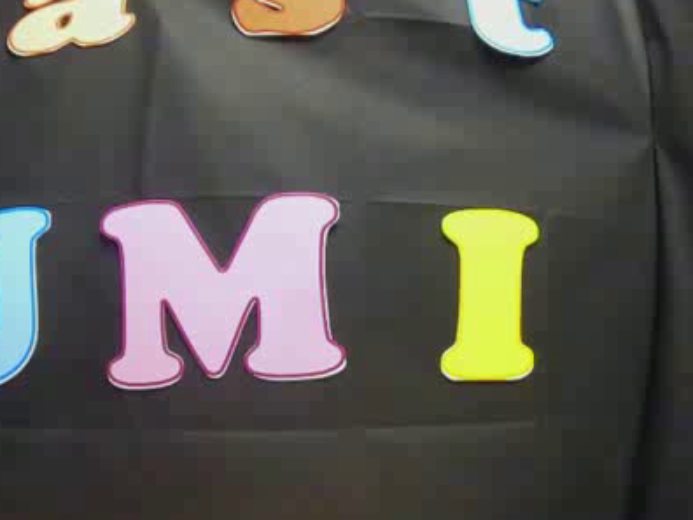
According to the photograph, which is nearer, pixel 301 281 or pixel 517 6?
pixel 301 281

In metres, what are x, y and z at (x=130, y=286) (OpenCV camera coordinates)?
(-0.339, 0.036, 0.862)

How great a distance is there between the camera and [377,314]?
90.9cm

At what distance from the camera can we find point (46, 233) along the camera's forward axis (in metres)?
0.859

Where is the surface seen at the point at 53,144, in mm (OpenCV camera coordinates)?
(-495, -253, 889)

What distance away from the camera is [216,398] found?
84.9 cm

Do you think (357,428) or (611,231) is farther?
(611,231)

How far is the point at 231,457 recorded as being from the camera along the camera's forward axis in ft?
2.728

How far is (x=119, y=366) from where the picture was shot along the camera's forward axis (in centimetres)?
83.8

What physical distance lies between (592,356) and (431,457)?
358 mm

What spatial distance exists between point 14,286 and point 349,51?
73.1 centimetres

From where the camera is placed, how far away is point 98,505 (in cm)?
79.0

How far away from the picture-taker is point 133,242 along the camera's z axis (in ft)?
2.873

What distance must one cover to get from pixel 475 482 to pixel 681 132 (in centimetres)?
84.9

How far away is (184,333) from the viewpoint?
0.861 meters

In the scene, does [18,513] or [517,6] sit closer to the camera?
[18,513]

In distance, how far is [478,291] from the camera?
939 mm

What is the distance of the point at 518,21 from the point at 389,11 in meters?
0.254

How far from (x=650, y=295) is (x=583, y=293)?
0.492 feet

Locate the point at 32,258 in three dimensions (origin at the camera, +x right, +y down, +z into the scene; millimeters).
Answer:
(-510, -28, 847)

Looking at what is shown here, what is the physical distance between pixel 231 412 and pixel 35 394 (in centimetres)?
33.1
